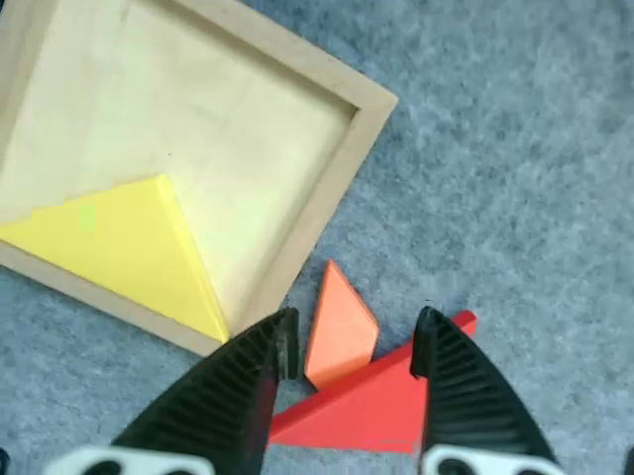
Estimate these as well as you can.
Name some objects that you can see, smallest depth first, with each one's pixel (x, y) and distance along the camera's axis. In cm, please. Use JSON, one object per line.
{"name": "wooden tray", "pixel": [259, 134], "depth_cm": 15.3}
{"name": "yellow triangle block", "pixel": [135, 241], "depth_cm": 15.9}
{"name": "orange parallelogram block", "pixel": [345, 333], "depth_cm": 17.0}
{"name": "red triangle block", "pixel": [379, 407], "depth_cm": 17.5}

